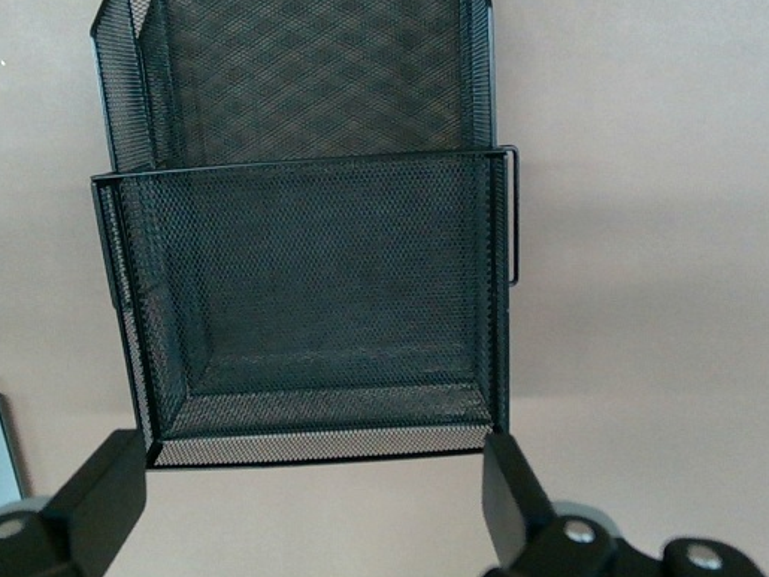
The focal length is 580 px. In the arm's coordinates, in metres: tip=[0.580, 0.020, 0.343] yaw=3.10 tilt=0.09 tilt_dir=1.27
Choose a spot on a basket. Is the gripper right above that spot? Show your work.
Basket: at (312, 305)
Spot straight below the gripper: (349, 228)
Error right in the image: about -0.034 m
Error up in the image: about -0.069 m
Image right, in the arm's axes = (cos(yaw), sin(yaw)) = (cos(3.10), sin(3.10)) = (-0.999, 0.042)
Image up, in the arm's axes = (-sin(yaw), cos(yaw)) = (-0.042, -0.999)
Move = error right * image right + error up * image up = -0.034 * (-0.999, 0.042) + (-0.069) * (-0.042, -0.999) = (0.037, 0.068) m
Goal = tip + move = (0.580, 0.020) + (0.037, 0.068) = (0.617, 0.088) m
Length of the move = sqrt(0.037^2 + 0.068^2) = 0.077 m
Lined up (within 0.02 m)? 0.077 >= 0.02, so no
